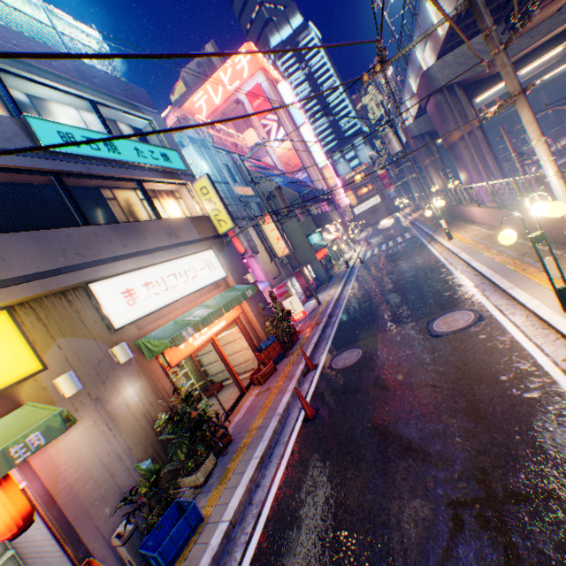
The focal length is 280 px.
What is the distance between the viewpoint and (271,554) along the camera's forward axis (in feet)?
14.0

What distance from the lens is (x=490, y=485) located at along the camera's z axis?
361 centimetres

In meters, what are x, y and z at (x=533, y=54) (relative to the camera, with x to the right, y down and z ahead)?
(14.56, -13.28, 16.44)

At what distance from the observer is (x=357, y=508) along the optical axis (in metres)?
4.25

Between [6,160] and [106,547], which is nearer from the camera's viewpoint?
[106,547]

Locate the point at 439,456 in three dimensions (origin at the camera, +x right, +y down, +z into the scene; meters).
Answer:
(2.39, 2.66, 4.34)

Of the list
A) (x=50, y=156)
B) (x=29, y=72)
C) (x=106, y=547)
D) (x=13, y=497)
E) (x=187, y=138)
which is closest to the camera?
(x=13, y=497)

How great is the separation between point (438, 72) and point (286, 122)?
94.3ft

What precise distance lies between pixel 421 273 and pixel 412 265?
2.20m

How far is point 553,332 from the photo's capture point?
5473mm

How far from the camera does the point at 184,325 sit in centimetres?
812

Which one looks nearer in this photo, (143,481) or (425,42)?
(143,481)

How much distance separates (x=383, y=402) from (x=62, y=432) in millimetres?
5957

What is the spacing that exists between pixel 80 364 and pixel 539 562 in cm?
769

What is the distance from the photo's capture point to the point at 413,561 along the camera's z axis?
10.8ft

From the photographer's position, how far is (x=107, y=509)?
5426mm

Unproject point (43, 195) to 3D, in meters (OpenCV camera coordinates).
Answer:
(-6.23, -2.27, 7.38)

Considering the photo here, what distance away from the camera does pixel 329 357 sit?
980 centimetres

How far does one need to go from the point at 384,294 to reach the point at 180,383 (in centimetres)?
971

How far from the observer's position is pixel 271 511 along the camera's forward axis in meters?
5.02

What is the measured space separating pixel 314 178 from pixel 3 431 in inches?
1704

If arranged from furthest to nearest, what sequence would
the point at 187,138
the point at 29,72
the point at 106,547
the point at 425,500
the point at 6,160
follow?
the point at 187,138
the point at 29,72
the point at 6,160
the point at 106,547
the point at 425,500

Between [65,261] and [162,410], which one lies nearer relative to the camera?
[65,261]
